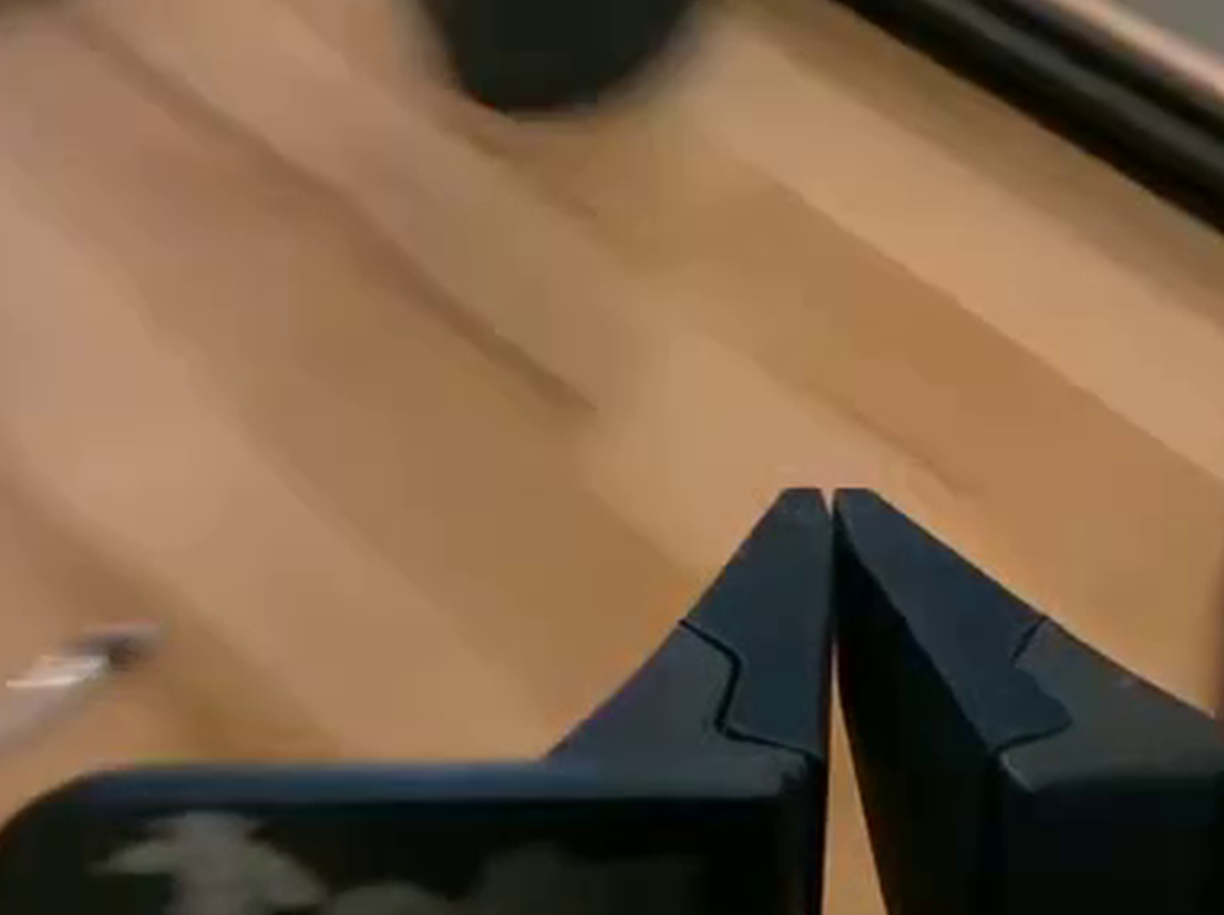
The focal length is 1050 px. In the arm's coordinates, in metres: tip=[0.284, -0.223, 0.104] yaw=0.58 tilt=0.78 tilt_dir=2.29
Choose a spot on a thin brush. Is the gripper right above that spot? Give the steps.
Thin brush: at (69, 672)
Going straight down, the gripper lands at: (868, 677)
Offset right in the image: about -0.176 m
Offset up in the image: about 0.001 m
Image right, in the arm's axes = (cos(yaw), sin(yaw)) = (cos(0.58), sin(0.58)) = (0.836, 0.548)
Image up, in the arm's axes = (-sin(yaw), cos(yaw)) = (-0.548, 0.836)
Move = offset right * image right + offset up * image up = -0.176 * (0.836, 0.548) + 0.001 * (-0.548, 0.836) = (-0.148, -0.096) m
Goal = tip + move = (0.284, -0.223) + (-0.148, -0.096) = (0.136, -0.319) m
Distance to move = sqrt((-0.148)^2 + (-0.096)^2) = 0.176 m
Lined up (within 0.02 m)? 0.176 >= 0.02, so no
